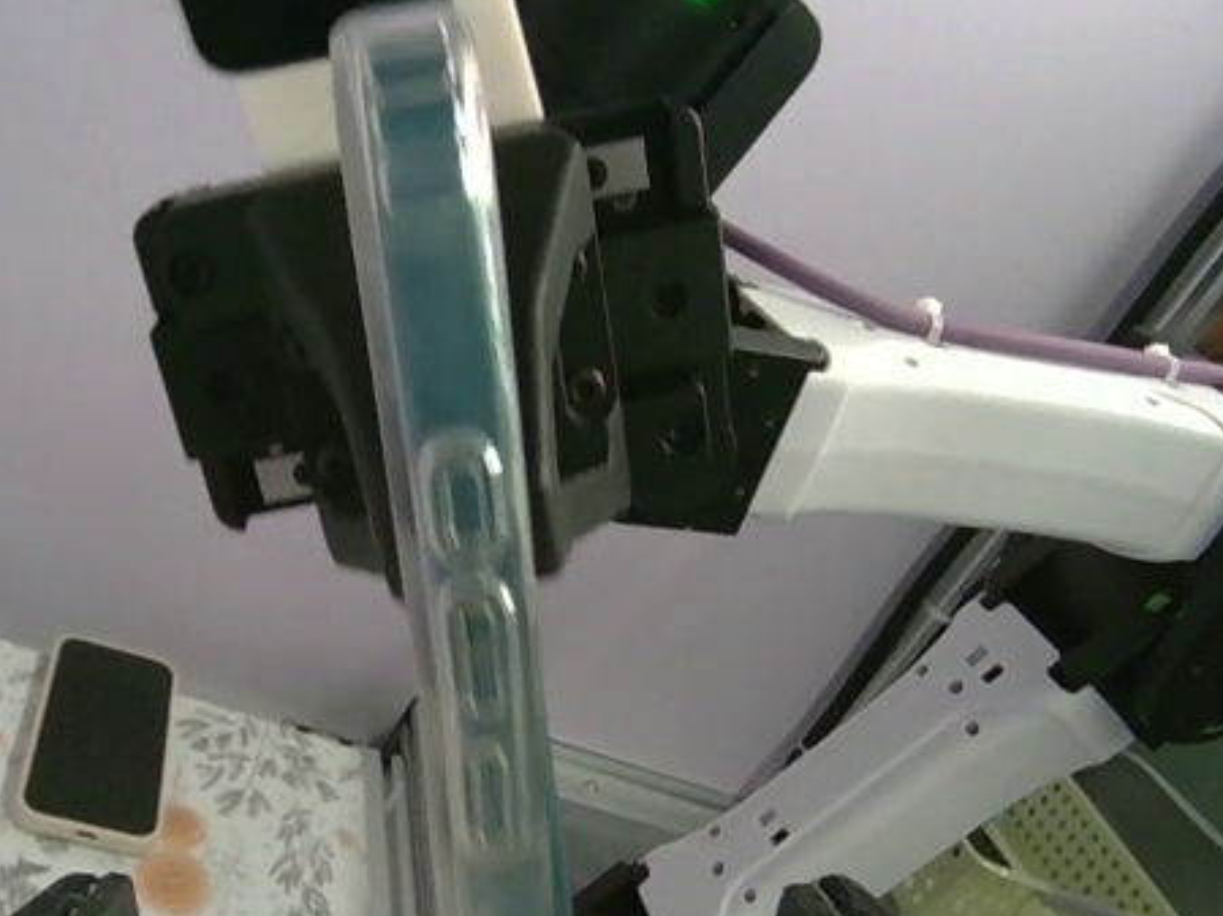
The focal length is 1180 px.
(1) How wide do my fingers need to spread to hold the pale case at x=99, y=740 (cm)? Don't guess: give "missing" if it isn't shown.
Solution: About 8.0cm across.
